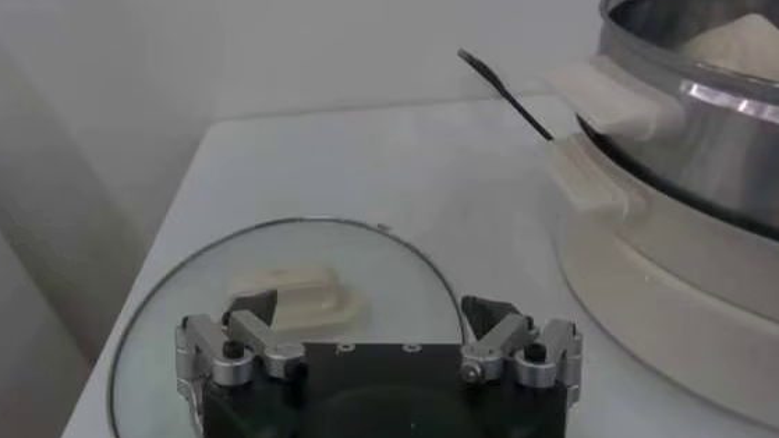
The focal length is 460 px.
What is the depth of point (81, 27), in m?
0.60
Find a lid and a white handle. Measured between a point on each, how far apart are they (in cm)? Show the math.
Lid: at (410, 315), depth ≈ 38.3 cm
White handle: at (627, 110), depth ≈ 25.3 cm
Gap across the image ≈ 18.1 cm
Depth gap = 38.3 - 25.3 = 13.0 cm
Total distance = √(gap across the image² + depth gap²) = √(18.1² + 13.0²) = 22.3 cm
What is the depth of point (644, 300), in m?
0.31
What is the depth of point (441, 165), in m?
0.56
